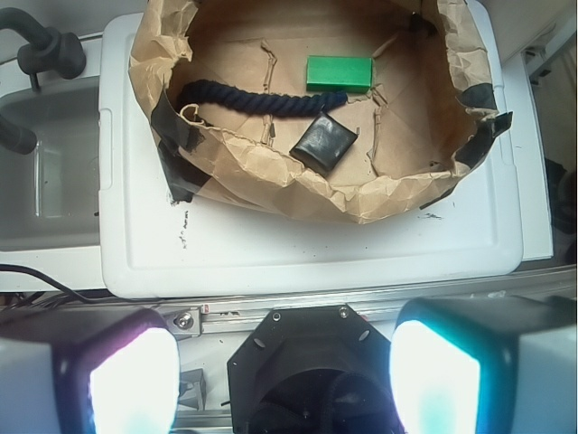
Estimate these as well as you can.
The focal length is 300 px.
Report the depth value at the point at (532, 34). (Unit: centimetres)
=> Around 23.0cm.
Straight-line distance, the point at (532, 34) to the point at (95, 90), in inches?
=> Around 17.1in.
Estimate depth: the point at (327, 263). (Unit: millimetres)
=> The point at (327, 263) sits about 280mm away.
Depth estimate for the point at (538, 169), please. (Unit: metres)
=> It's roughly 0.284m from the lens.
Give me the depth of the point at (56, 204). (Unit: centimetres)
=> About 31.3cm from the camera.
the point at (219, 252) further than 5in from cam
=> Yes
